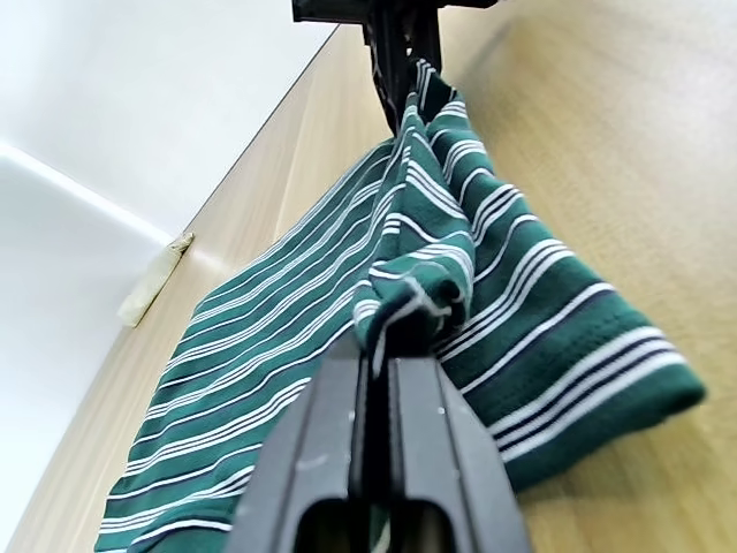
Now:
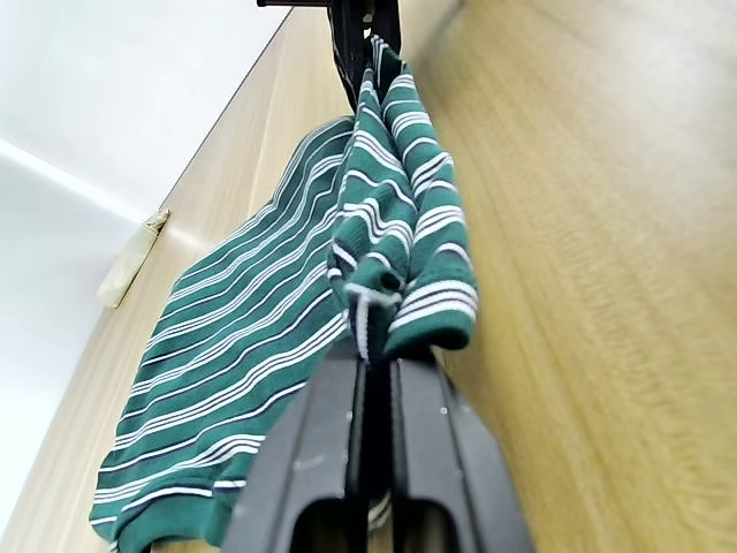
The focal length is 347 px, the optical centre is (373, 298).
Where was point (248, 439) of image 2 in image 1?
hidden
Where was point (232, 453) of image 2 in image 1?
hidden
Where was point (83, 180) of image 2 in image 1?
[112, 201]
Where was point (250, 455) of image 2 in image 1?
hidden
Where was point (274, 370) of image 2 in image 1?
hidden
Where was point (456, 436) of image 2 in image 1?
on the gripper
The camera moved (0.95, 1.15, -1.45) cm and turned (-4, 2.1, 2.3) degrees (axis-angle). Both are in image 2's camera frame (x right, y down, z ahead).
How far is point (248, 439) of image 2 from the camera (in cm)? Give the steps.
Same point in image 1: hidden, so can't triangulate
Estimated depth: about 14.0 cm
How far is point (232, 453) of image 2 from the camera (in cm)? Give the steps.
Same point in image 1: hidden, so can't triangulate
Estimated depth: about 14.1 cm
